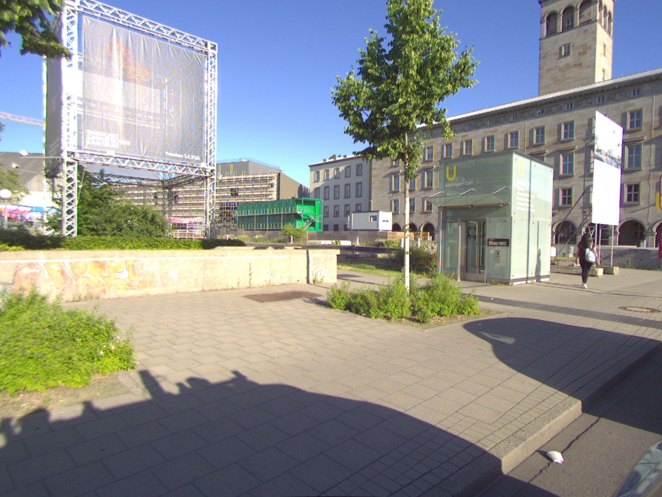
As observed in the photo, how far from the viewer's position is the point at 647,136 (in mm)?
46400

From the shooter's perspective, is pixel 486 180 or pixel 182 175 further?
pixel 182 175

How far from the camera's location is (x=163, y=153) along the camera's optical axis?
1522cm

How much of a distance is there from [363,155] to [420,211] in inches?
2498

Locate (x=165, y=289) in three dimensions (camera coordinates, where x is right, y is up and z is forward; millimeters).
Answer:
(-3578, -854, 8918)

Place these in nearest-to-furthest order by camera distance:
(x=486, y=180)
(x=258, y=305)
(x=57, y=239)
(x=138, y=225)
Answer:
(x=258, y=305) < (x=57, y=239) < (x=486, y=180) < (x=138, y=225)

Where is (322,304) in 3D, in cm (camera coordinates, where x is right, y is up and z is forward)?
(-16, -107, 825)

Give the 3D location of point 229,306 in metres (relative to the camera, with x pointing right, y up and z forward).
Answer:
(-1.90, -1.04, 7.72)

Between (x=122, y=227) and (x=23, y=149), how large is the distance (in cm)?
369

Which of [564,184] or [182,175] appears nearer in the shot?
[182,175]

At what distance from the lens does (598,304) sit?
9.37 metres

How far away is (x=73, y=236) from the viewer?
13.6 metres

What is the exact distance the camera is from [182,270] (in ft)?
30.0

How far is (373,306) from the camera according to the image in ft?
23.9

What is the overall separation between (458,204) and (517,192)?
2.01 m

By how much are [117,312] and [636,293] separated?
13000 mm

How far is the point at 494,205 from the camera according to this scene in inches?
538

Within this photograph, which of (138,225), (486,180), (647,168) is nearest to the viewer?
(486,180)

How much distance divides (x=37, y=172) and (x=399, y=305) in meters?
16.7

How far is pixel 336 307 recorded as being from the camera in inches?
309

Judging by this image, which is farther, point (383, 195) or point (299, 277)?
point (383, 195)

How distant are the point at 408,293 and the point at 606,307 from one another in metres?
4.29

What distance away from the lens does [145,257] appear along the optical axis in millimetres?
8635
